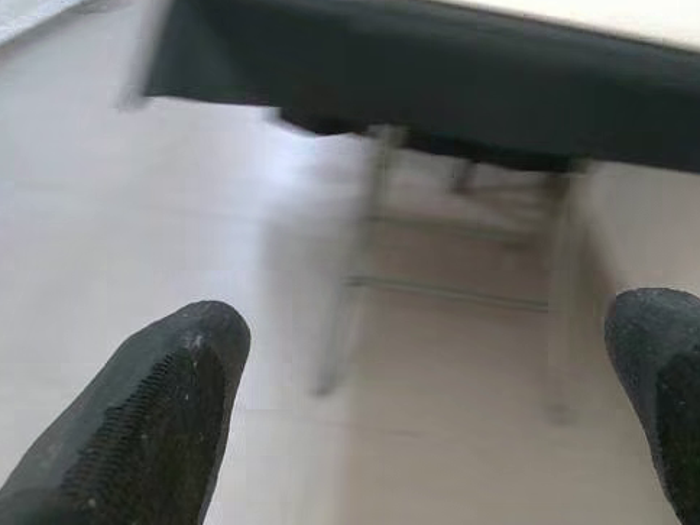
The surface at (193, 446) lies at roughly 79 millimetres from the camera.
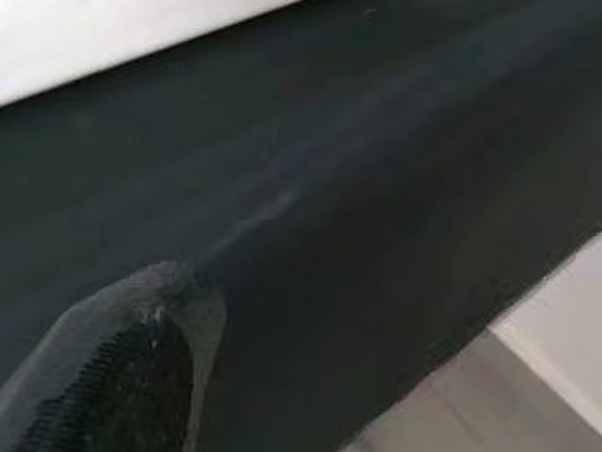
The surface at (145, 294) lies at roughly 90 millimetres from the camera.
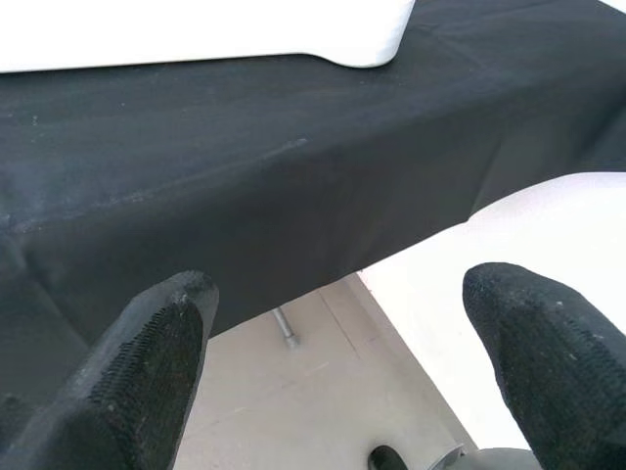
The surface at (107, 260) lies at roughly 168 millimetres from the camera.
